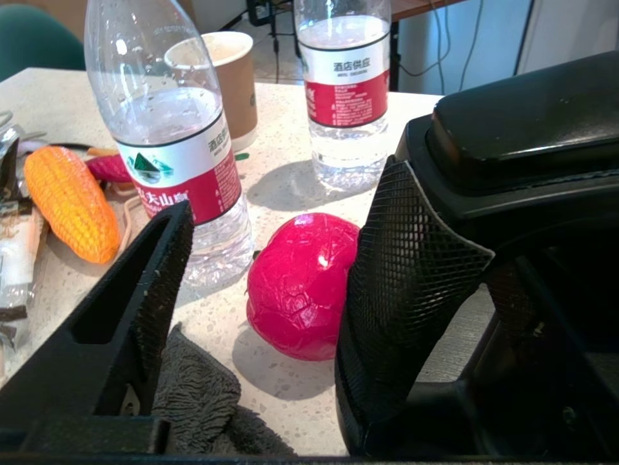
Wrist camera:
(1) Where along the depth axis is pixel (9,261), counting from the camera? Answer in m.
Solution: 0.286 m
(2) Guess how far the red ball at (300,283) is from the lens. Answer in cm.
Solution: 20.7 cm
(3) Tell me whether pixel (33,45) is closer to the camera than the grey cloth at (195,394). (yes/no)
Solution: no
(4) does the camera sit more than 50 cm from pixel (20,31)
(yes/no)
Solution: yes
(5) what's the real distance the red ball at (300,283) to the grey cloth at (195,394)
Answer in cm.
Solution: 8.0 cm
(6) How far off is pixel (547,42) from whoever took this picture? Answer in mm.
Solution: 1410 mm
